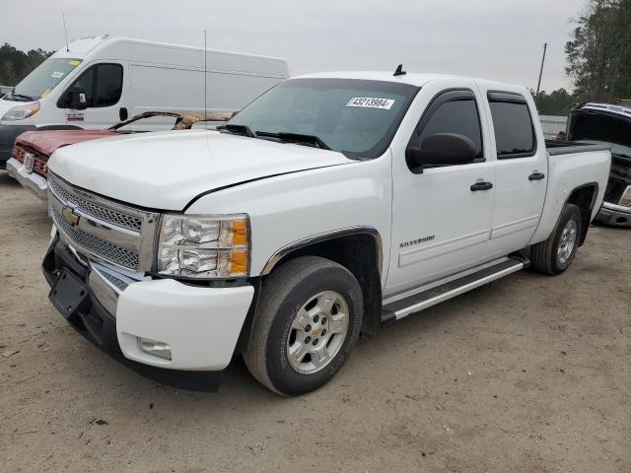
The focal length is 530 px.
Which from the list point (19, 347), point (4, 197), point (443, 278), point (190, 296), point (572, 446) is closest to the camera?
point (190, 296)

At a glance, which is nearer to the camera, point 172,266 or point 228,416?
point 172,266

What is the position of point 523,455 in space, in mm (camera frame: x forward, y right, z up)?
(2689, 1057, -1118)

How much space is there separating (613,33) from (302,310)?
146ft

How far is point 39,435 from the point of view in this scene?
8.50 feet

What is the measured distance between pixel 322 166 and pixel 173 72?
7291 mm

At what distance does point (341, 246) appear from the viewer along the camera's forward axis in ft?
10.7

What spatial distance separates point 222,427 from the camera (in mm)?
2752

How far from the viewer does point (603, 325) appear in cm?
441

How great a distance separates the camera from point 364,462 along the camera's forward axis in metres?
2.56

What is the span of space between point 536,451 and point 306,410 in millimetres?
1221

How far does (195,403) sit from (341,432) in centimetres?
83

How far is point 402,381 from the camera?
3.30 meters

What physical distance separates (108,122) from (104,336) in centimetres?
692

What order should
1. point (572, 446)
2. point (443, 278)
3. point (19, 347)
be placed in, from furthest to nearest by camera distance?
point (443, 278)
point (19, 347)
point (572, 446)

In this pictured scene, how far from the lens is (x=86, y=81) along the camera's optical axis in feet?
27.6

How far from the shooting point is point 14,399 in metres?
2.86

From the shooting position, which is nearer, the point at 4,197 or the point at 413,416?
the point at 413,416

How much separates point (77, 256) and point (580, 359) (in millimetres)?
3418

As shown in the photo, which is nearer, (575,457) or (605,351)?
(575,457)

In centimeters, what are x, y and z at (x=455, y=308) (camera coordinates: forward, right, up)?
(454, 120, -62)

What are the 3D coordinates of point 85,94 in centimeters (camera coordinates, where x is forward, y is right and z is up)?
(838, -365, 226)

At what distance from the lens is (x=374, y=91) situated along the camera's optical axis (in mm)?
3619
